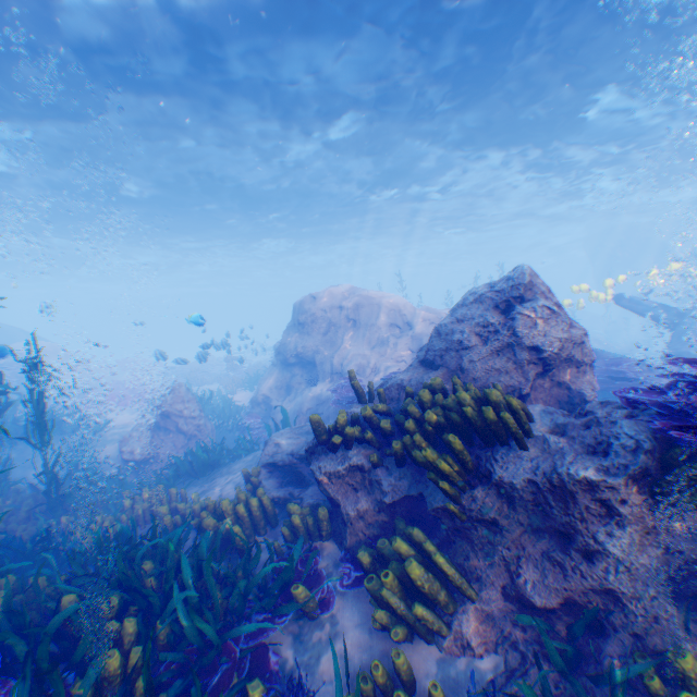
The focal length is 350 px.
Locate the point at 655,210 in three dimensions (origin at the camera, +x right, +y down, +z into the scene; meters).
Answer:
(29.39, -13.21, 33.41)

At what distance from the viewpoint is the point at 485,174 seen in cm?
2209

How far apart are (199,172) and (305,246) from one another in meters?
20.4

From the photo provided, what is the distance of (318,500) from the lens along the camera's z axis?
220 inches

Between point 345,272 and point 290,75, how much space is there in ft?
166

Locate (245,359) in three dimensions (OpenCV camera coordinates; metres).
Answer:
(-10.03, 1.11, 33.97)

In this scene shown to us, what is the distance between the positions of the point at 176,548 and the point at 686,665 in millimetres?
5448

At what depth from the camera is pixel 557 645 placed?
314cm

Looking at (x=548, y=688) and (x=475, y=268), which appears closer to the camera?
(x=548, y=688)

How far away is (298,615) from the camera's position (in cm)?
424

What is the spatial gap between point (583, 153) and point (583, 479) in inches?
930

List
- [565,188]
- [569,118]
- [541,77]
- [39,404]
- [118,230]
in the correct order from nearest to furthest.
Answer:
[39,404]
[541,77]
[569,118]
[565,188]
[118,230]

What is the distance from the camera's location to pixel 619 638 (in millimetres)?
2990

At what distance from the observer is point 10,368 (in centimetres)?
1939

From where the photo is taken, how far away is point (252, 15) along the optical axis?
977 centimetres

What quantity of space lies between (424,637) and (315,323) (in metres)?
12.2

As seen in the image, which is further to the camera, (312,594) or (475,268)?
(475,268)

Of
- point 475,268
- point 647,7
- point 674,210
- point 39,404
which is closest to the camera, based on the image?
point 39,404

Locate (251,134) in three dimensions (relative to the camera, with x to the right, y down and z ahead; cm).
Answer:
(-442, -970, 1579)

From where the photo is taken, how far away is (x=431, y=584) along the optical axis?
3.60 m

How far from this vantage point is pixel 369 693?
3201 millimetres

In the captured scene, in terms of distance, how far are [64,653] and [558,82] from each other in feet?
65.5

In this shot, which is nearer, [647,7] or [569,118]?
[647,7]
